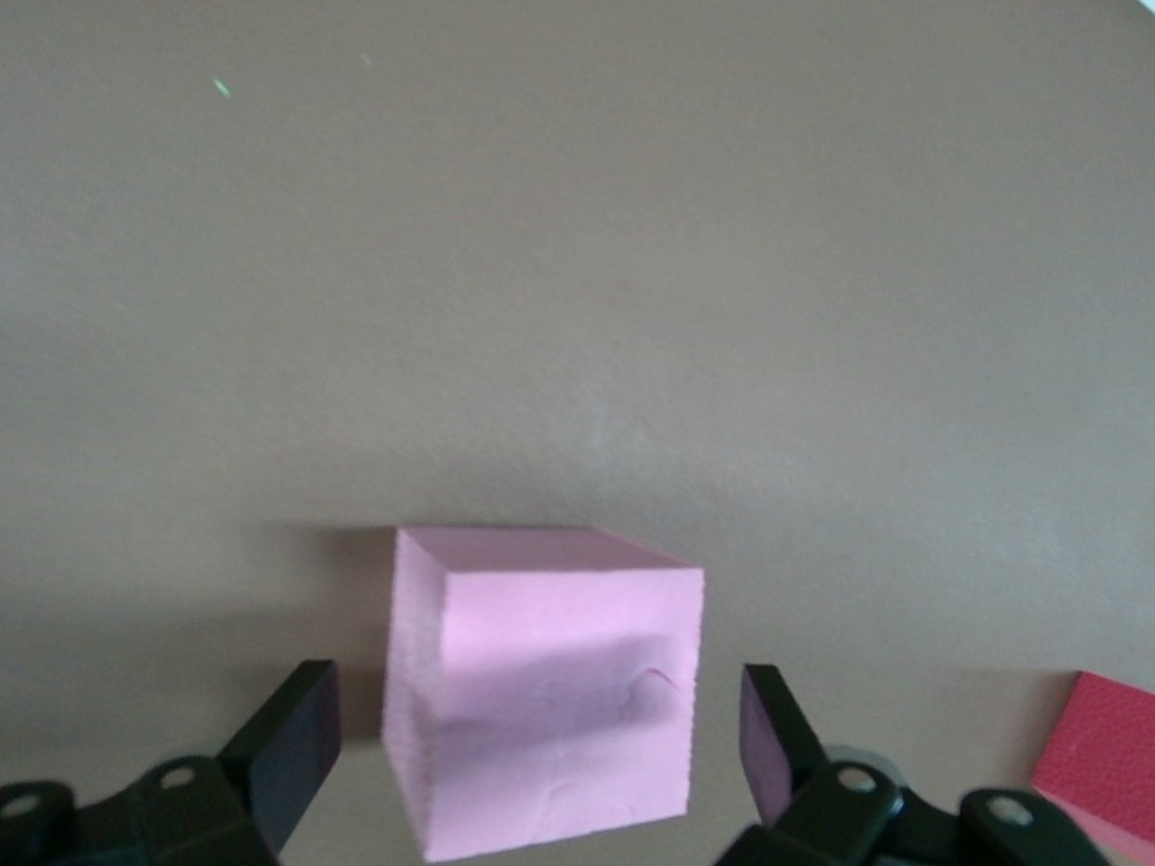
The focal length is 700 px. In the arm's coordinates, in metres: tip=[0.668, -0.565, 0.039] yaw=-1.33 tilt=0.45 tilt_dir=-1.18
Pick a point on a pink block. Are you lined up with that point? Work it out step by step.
Pink block: at (544, 644)
Where the gripper would land: (539, 705)
Offset right in the picture ≈ -0.005 m
Offset up in the picture ≈ 0.019 m
Picture right, in the arm's axes = (cos(yaw), sin(yaw)) = (cos(-1.33), sin(-1.33)) = (0.238, -0.971)
Picture up, in the arm's axes = (-sin(yaw), cos(yaw)) = (0.971, 0.238)
Move = offset right × picture right + offset up × picture up = -0.005 × (0.238, -0.971) + 0.019 × (0.971, 0.238) = (0.017, 0.009) m
New position = tip + move = (0.668, -0.565) + (0.017, 0.009) = (0.685, -0.556) m
Length of the move = √(0.017² + 0.009²) = 0.019 m
Lined up (within 0.02 m)? 0.019 < 0.02, so yes
